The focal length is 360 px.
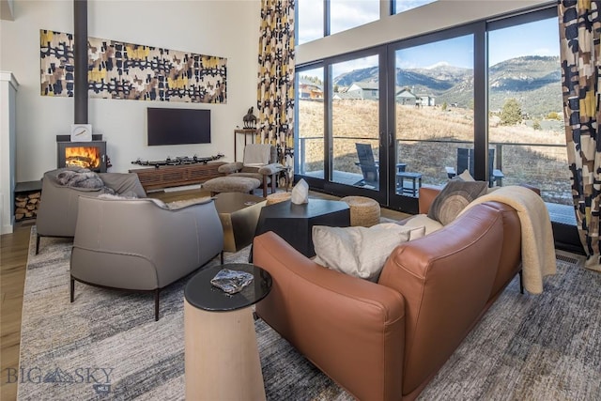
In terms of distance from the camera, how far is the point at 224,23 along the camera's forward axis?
6.76 meters

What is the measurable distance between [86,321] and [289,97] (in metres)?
5.20

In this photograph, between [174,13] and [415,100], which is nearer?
[415,100]

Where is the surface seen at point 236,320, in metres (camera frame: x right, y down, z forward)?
(-0.24, 0.44, 1.32)

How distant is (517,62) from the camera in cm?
376

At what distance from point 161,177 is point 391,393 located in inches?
213

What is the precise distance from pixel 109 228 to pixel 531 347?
2.55 m

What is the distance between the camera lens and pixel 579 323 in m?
2.17

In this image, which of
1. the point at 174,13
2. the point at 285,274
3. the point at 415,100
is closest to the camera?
the point at 285,274

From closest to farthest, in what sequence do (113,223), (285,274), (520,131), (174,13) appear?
(285,274) → (113,223) → (520,131) → (174,13)

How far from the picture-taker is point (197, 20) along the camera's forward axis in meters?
6.41

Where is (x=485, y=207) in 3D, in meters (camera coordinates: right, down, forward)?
(0.98, 0.03, 1.87)

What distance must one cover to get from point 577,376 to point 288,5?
6.52m

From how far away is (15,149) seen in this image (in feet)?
15.7

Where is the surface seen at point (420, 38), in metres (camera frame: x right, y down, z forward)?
(1.54, -2.09, 4.59)

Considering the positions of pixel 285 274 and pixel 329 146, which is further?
pixel 329 146

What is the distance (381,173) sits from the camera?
5254mm

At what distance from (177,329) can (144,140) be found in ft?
15.3

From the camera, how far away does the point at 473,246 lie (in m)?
1.45

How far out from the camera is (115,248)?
2236 millimetres

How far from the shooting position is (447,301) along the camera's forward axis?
1325 millimetres

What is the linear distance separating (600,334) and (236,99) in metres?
6.49
